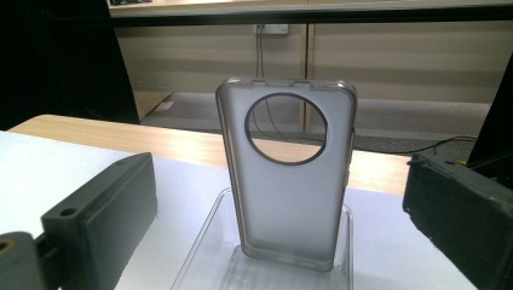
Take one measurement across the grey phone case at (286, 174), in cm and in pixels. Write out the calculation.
Physical size: about 8.1 cm
Edges: (230, 172), (348, 177)
Apparent size = sqrt((348 - 230)^2 + (177 - 172)^2) = 118 px
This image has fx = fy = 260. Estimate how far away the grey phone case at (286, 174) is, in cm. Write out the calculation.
Distance from the camera = focal length * physical size / apparent size = 260 * 8.1 / 118 = 17.8 cm
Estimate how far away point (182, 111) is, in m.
2.051
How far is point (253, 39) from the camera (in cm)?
132.9
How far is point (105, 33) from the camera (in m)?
1.148
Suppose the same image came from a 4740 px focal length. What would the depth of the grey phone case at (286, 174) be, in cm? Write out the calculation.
Distance from the camera = focal length * physical size / apparent size = 4740 * 8.1 / 118 = 325.4 cm
